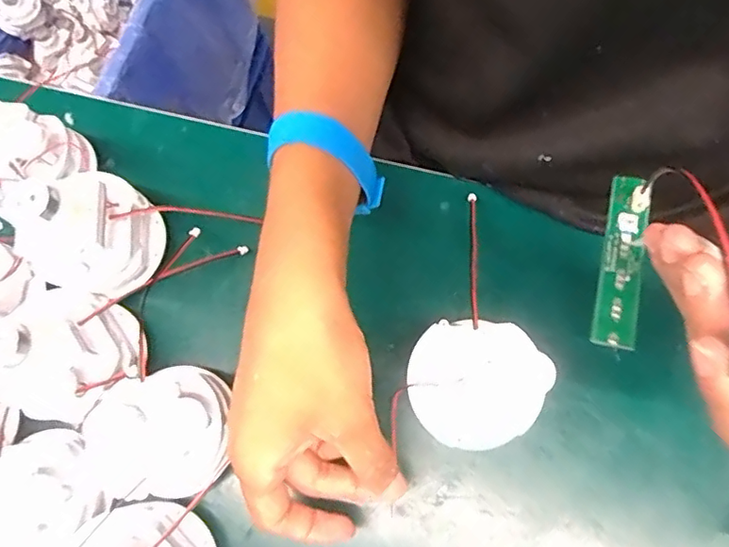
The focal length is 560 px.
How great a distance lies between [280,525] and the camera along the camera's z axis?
0.27 meters

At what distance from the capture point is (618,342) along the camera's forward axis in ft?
0.76

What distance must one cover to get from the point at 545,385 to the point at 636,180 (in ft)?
0.35

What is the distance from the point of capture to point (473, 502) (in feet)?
1.02

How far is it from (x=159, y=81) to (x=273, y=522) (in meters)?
0.58

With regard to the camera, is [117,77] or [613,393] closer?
[613,393]

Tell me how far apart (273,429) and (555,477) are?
0.17 m

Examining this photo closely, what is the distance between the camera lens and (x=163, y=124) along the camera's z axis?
1.308ft

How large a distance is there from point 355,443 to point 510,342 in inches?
3.71

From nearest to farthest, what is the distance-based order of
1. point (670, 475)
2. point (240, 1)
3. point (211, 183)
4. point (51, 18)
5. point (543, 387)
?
point (543, 387)
point (670, 475)
point (211, 183)
point (240, 1)
point (51, 18)

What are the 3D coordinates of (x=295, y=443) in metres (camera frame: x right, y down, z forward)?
(-0.030, 0.075, 0.249)

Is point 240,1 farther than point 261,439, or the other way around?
point 240,1

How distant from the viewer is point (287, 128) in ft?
0.90

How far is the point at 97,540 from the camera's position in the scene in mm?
282

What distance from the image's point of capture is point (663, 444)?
308 millimetres

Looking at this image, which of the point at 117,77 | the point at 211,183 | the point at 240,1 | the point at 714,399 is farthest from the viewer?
the point at 240,1

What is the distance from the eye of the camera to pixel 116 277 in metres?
0.34

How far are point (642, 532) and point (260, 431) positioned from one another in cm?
21.7

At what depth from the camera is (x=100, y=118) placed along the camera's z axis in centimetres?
40.8

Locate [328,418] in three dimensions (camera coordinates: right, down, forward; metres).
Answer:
(-0.015, 0.063, 0.247)

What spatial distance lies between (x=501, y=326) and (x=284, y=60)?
0.593ft

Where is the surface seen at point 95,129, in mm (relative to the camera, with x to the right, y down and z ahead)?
(-186, -100, 406)

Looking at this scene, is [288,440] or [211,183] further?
[211,183]
